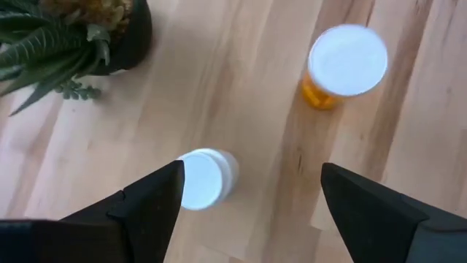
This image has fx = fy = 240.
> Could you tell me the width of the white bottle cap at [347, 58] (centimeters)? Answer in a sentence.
A grasp on the white bottle cap at [347, 58] requires a jaw opening of about 4.5cm.
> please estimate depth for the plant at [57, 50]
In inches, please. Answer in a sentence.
The camera sees the plant at [57, 50] at a depth of 5.7in.
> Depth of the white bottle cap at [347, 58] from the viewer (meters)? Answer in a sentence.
The range from the camera to the white bottle cap at [347, 58] is 0.141m.
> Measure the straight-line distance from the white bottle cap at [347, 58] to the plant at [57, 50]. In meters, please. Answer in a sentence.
The estimated distance from the plant at [57, 50] to the white bottle cap at [347, 58] is 0.178m.
